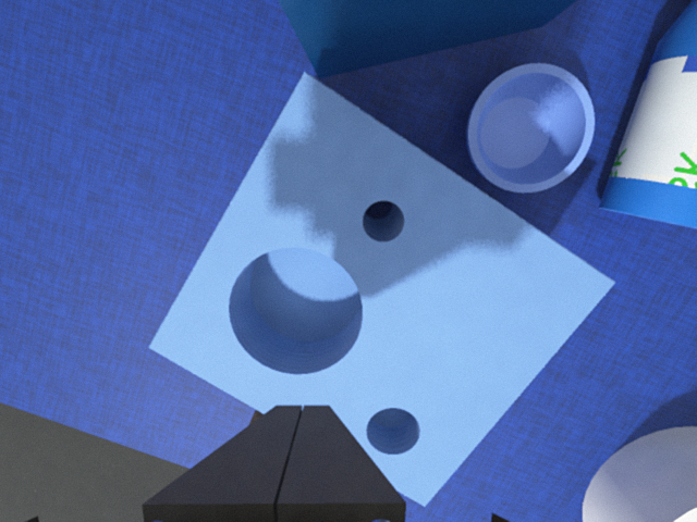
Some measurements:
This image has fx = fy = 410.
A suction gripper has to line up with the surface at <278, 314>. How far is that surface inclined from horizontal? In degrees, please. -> 0°
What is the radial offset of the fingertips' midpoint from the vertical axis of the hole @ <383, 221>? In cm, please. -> 6.0 centimeters
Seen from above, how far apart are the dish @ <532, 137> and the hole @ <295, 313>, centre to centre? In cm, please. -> 12.5 centimeters
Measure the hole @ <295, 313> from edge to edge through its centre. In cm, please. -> 5.4 centimeters
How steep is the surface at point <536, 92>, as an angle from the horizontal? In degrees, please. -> 57°
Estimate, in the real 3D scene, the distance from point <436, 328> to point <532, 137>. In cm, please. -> 11.3 centimeters
